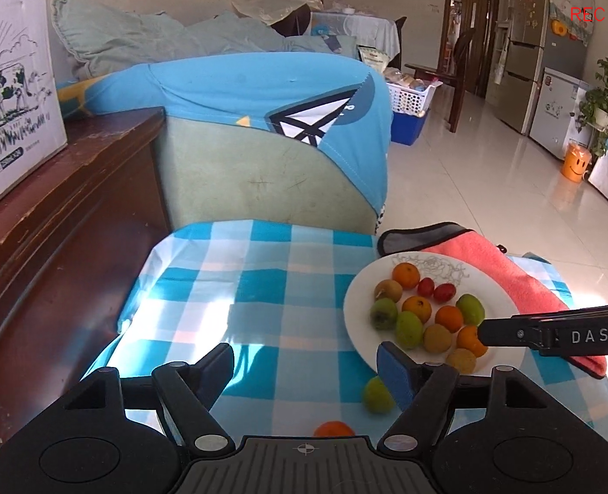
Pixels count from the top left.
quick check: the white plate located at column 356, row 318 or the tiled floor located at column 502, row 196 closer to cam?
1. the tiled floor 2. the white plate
2
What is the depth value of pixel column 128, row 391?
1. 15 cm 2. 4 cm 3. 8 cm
3
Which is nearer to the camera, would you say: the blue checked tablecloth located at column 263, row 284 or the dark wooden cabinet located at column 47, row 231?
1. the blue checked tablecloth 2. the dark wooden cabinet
2
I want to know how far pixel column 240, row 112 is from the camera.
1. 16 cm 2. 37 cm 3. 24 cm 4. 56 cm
2
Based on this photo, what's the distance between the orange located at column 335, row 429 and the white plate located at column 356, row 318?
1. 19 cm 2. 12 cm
2
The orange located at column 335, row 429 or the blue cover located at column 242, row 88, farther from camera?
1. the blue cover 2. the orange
1
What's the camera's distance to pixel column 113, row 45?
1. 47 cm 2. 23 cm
1
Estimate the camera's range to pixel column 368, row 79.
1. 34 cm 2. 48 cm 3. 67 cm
1
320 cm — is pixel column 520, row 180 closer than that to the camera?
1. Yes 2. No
1
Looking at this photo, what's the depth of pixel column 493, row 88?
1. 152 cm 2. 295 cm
2
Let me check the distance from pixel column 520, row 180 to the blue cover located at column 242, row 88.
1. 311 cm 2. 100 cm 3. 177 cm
3
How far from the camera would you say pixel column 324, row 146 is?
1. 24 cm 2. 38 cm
2
